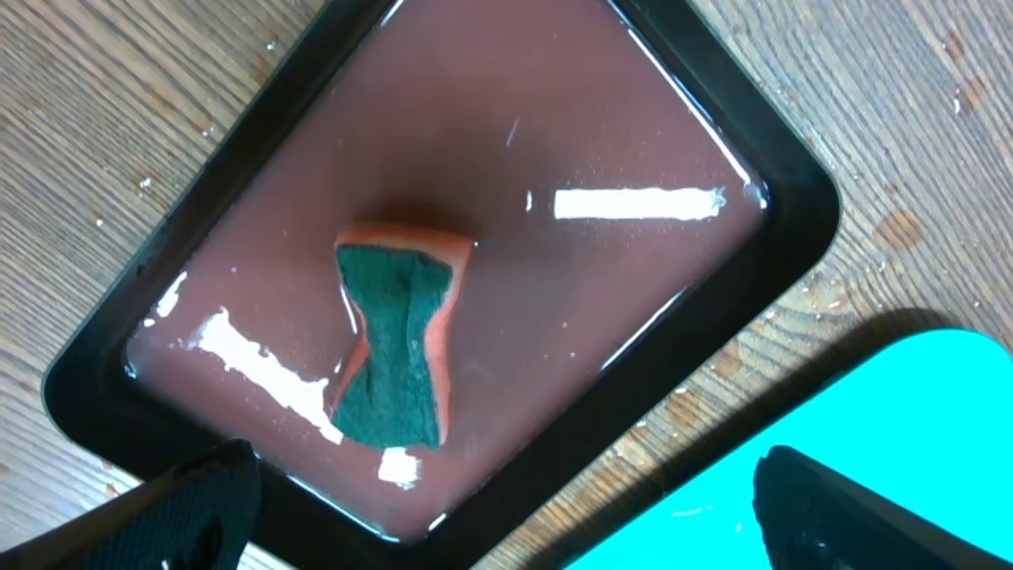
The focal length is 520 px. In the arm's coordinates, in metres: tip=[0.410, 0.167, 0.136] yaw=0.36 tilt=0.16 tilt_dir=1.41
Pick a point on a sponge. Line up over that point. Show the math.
Sponge: at (402, 262)
Spot straight below the gripper: (482, 266)
Error right in the image ≈ -0.030 m
Error up in the image ≈ 0.010 m
Image right, in the arm's axes = (cos(yaw), sin(yaw)) = (cos(0.36), sin(0.36)) = (0.936, 0.352)
Image up, in the arm's axes = (-sin(yaw), cos(yaw)) = (-0.352, 0.936)
Move = error right × image right + error up × image up = -0.030 × (0.936, 0.352) + 0.010 × (-0.352, 0.936) = (-0.032, -0.001) m
Target = tip + move = (0.410, 0.167) + (-0.032, -0.001) = (0.378, 0.166) m
Distance to move = √((-0.032)² + (-0.001)²) = 0.032 m
Lined up before moving (within 0.02 m)? 0.032 ≥ 0.02, so no
